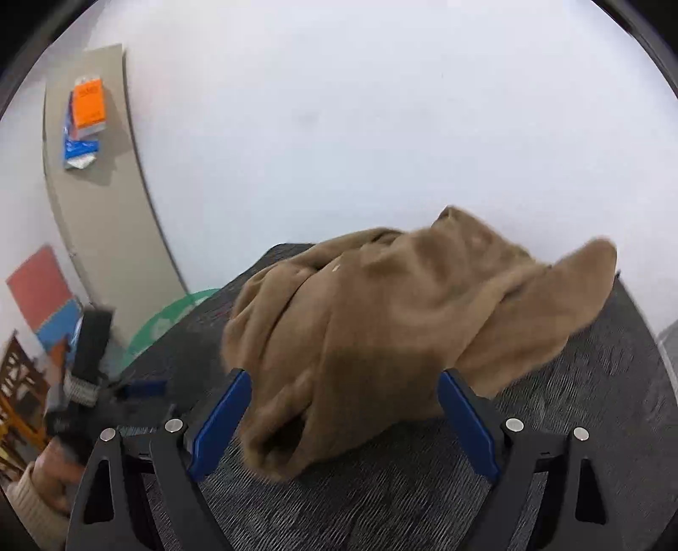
Please tell me the depth of the point at (x=201, y=414) as seen from the camera.
Around 2.8 inches.

Figure out whether the point at (x=222, y=420) or the point at (x=538, y=437) is nearer the camera.
The point at (x=538, y=437).

camera to the point at (x=237, y=451) distance pls
Around 6.8 inches.

Need to know the nearer one: the point at (x=203, y=349) or the point at (x=425, y=440).
The point at (x=425, y=440).

depth from camera for the point at (x=222, y=313)
Around 14.1 inches.

Distance of the point at (x=237, y=451) relative to the point at (x=538, y=437)?
Around 8.2 inches.

